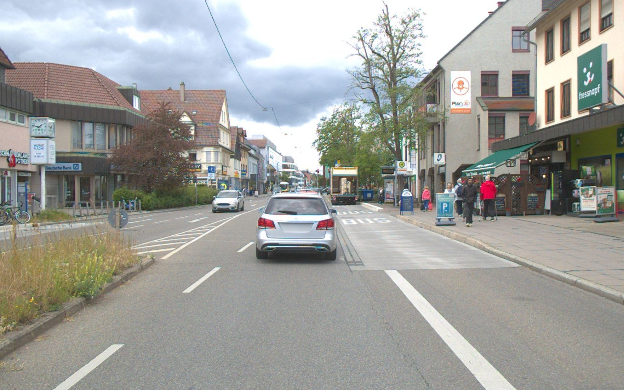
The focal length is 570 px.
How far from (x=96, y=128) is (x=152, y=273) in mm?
41632

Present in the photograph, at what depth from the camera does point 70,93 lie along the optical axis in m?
47.9

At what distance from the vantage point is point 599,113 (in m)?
20.2

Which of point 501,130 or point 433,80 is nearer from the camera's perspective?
point 501,130

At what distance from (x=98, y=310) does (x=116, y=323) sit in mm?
868

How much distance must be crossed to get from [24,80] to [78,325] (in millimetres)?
47370

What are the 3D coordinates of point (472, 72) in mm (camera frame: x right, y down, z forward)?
(12026, -8751, 42655)

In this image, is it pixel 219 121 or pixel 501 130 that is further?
pixel 219 121

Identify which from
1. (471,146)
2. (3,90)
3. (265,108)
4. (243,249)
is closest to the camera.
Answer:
(243,249)

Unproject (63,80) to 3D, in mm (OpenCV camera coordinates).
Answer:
(-21122, -9333, 48825)

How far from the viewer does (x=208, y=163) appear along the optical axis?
78591 mm

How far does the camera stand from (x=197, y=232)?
68.1 ft

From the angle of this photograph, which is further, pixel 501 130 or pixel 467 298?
pixel 501 130

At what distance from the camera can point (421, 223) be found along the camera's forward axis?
76.8ft

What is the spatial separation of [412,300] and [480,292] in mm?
1267

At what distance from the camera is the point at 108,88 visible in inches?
2032

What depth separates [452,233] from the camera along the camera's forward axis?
17832 millimetres

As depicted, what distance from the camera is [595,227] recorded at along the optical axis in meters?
17.6

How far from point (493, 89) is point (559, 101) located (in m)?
18.3

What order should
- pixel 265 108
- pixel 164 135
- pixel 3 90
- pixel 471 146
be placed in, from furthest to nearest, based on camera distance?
pixel 265 108
pixel 164 135
pixel 471 146
pixel 3 90

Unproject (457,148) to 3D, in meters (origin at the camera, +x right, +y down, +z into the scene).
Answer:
(10.86, -3.32, 42.70)

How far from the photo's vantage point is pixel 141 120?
53987 mm

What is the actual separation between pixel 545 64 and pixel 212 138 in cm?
5529
